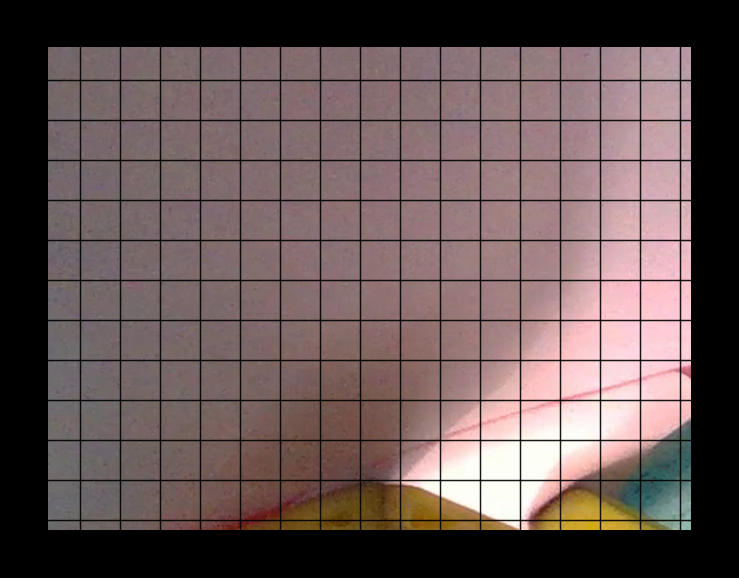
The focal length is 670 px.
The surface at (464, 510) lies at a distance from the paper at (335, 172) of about 5 cm.
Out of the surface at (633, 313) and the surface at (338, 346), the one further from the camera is the surface at (633, 313).
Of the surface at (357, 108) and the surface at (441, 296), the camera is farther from the surface at (441, 296).
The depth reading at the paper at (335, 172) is 5 cm.
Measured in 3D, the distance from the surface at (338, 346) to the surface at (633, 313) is 5 cm.
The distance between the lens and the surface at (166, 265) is 5 cm.
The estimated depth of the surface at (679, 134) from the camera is 7 cm.
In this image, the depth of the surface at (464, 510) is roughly 8 cm.
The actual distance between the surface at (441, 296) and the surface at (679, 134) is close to 3 cm.
